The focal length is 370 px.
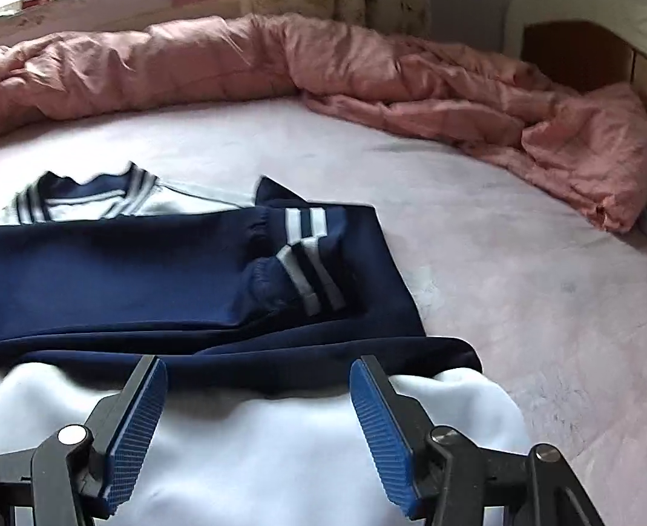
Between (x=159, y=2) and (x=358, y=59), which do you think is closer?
(x=358, y=59)

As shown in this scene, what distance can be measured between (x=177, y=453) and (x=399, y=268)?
23.0cm

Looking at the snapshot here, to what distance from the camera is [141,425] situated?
3.25 inches

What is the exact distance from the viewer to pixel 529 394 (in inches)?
8.22

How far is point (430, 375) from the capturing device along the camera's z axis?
0.585 ft

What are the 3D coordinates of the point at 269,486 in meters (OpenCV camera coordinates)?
(-0.018, 0.088, 0.127)

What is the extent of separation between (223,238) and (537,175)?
50.2 cm

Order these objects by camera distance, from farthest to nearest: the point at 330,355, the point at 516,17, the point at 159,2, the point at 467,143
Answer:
the point at 516,17 > the point at 159,2 > the point at 467,143 > the point at 330,355

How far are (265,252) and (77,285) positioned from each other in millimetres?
151

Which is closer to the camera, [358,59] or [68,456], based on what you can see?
[68,456]

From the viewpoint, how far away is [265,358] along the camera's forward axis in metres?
0.165

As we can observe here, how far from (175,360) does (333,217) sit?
16.5 cm

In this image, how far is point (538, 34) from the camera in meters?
0.966

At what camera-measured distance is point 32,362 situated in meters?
0.145

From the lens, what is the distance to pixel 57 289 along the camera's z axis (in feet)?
0.765

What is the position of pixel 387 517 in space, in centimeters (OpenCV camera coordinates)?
(2.9, 9.7, 11.8)

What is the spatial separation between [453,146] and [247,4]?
724mm

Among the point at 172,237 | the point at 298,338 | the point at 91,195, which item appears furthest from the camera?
the point at 91,195

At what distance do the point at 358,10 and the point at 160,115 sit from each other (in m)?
0.625

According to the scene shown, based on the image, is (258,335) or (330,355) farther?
(258,335)

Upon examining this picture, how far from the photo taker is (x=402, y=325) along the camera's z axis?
9.46 inches

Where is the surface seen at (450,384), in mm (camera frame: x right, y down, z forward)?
(60, 54, 157)

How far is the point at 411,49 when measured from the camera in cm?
69.5
